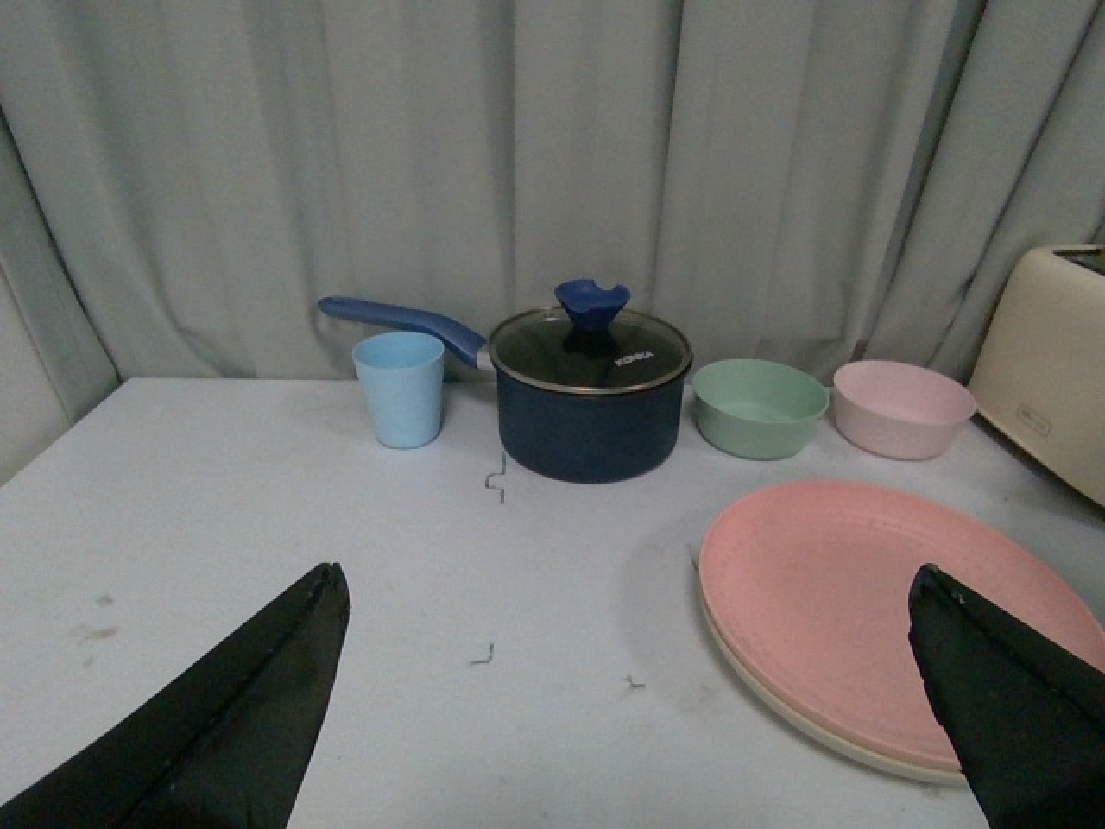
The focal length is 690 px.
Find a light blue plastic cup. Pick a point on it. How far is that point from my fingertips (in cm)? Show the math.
Where the fingertips would meet: at (612, 570), depth ≈ 10.2 cm
Light blue plastic cup: at (401, 422), depth ≈ 57.9 cm
Forward = object depth - fingertip depth = 57.9 - 10.2 = 47.7 cm
Right of the fingertips ≈ -13.5 cm
Down from the fingertips ≈ -2.3 cm
Distance = √(forward² + right² + down²) = √(47.7² + (-13.5)² + (-2.3)²) = 49.6 cm
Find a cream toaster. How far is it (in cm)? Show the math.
Pixel: (1038, 380)
Opposite edges: (1036, 249), (1036, 458)
Apparent size = 458 - 249 = 209 px
Physical size ≈ 18.1 cm
Depth = focal length × physical size / apparent size = 690 × 18.1 / 209 = 59.8 cm
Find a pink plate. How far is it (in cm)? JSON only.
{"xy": [807, 565], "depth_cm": 46.4}
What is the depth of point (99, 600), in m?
0.445
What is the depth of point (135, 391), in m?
0.690
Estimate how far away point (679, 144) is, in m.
0.542
